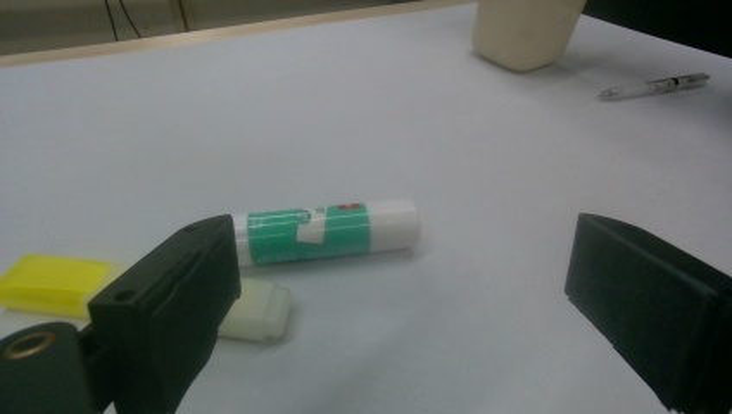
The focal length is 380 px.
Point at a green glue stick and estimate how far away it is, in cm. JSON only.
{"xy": [290, 235], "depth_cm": 17.5}
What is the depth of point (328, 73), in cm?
35.5
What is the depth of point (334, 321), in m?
0.169
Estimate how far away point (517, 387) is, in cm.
15.2
